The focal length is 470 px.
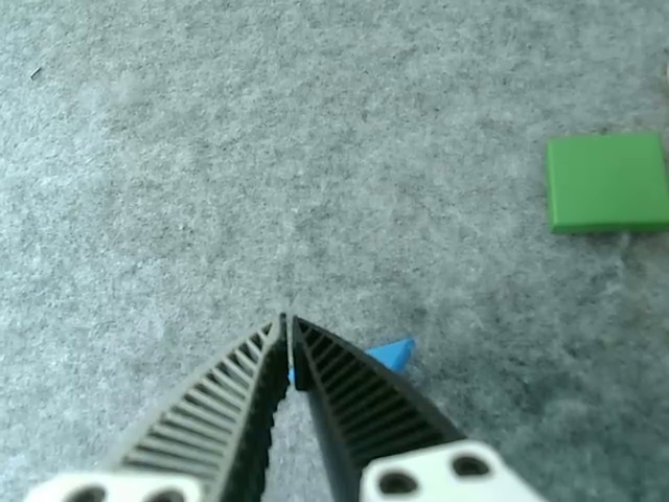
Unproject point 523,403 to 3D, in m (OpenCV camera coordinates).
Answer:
(0.062, 0.049, 0.154)

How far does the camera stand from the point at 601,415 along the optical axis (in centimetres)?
14.7

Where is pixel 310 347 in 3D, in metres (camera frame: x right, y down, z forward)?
(-0.005, 0.023, 0.115)

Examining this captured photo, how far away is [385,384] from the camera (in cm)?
9.7

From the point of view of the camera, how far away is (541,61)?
7.57 inches

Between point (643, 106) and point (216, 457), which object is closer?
point (216, 457)

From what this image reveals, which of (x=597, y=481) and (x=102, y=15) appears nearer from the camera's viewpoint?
(x=597, y=481)

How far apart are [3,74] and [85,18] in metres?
0.06

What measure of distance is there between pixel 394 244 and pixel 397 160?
37mm

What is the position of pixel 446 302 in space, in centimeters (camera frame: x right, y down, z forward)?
(4.2, 1.8, 17.1)

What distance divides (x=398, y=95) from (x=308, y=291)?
0.309ft

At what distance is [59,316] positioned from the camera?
0.22m

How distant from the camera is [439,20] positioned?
214 mm

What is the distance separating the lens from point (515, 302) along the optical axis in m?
0.17

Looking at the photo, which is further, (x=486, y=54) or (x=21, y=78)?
(x=21, y=78)

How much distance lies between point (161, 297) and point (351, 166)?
0.10 metres

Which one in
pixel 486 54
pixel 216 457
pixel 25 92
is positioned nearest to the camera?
pixel 216 457

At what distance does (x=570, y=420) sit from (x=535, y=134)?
0.342 ft

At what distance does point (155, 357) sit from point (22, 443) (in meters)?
0.07

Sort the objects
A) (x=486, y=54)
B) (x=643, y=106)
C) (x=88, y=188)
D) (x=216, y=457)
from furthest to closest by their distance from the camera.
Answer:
(x=88, y=188) > (x=486, y=54) > (x=643, y=106) > (x=216, y=457)

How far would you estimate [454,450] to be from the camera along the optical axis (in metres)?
0.08

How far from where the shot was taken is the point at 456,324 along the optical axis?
0.17m

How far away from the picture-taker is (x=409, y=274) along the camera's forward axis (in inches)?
7.03
